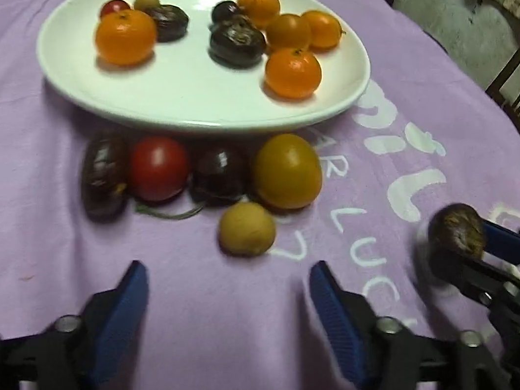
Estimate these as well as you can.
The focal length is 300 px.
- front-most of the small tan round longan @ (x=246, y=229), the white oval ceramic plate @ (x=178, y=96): the small tan round longan
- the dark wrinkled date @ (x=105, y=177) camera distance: 12cm
